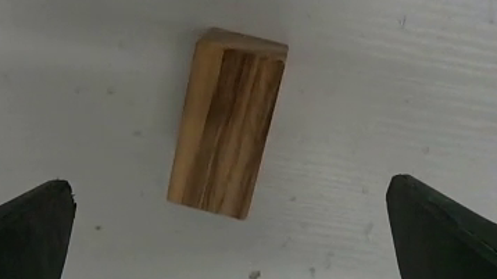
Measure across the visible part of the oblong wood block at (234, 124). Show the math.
Actual size ≈ 2.9 cm
Opposite edges: (182, 112), (267, 133)
Size in the image = √((267 - 182)² + (133 - 112)²) = 88 px
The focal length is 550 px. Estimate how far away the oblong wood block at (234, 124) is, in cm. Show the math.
Depth = focal length × actual size / size in the image = 550 × 2.9 / 88 = 18.1 cm
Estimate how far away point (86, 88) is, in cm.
21.7
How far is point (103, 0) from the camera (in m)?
0.205
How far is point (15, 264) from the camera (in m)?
0.114
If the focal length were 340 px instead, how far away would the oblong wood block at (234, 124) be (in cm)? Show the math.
Depth = focal length × actual size / size in the image = 340 × 2.9 / 88 = 11.2 cm
